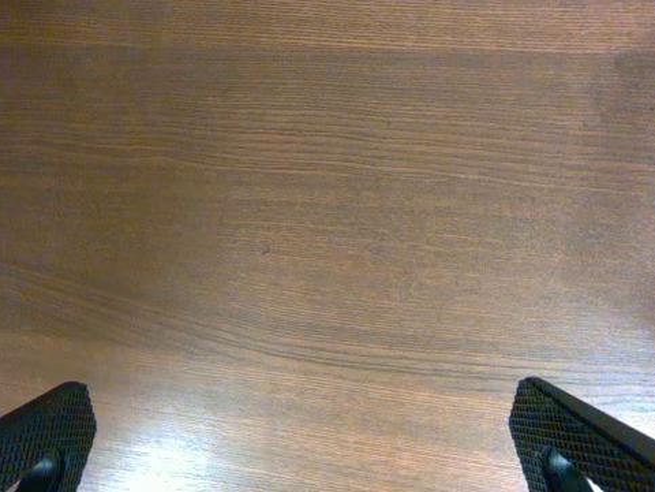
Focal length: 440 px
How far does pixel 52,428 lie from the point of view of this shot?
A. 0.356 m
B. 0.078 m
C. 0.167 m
B
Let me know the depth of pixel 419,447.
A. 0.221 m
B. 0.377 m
B
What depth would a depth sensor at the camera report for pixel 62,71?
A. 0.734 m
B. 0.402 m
B
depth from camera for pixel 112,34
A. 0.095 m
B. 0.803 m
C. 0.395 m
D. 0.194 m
C
